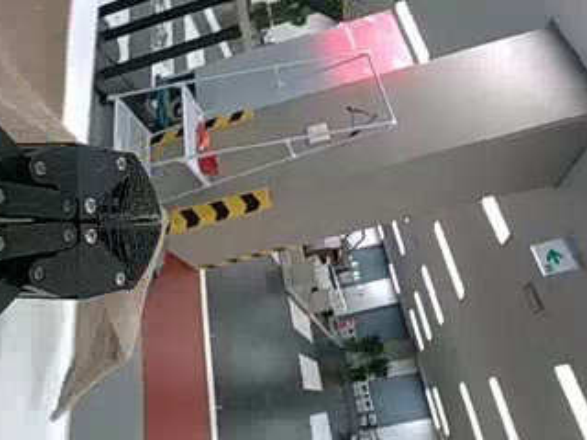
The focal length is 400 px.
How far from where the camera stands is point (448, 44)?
420.0 centimetres

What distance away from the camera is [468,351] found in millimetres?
6410

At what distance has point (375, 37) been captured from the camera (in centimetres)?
270.3

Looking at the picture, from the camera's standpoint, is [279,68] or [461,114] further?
[279,68]

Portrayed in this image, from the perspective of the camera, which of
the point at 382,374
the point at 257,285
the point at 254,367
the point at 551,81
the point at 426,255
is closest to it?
the point at 551,81

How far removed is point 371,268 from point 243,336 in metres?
11.028

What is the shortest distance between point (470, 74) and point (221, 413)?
283.3 centimetres

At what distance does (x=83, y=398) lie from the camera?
1588 millimetres

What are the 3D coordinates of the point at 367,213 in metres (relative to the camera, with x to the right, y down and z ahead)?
(0.499, -0.043, 2.685)

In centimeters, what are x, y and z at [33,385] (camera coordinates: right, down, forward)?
(-28.7, 18.3, 43.7)

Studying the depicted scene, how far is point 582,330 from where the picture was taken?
291.2cm

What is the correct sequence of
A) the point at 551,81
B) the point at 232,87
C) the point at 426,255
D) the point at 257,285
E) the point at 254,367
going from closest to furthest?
the point at 551,81
the point at 232,87
the point at 254,367
the point at 257,285
the point at 426,255

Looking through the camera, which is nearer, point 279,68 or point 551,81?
point 551,81

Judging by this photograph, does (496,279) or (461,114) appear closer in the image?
(461,114)

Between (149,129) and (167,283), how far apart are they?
1.065 m

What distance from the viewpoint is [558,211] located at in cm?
283.2

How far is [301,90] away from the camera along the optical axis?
2578 mm

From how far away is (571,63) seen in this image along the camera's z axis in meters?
2.221

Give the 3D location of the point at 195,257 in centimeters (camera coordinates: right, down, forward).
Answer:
(-70.4, 26.9, 285.6)

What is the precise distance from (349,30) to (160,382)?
256.2cm

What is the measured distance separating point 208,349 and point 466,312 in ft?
14.659

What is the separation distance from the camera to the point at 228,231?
258.8cm

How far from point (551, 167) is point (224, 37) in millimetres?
2174
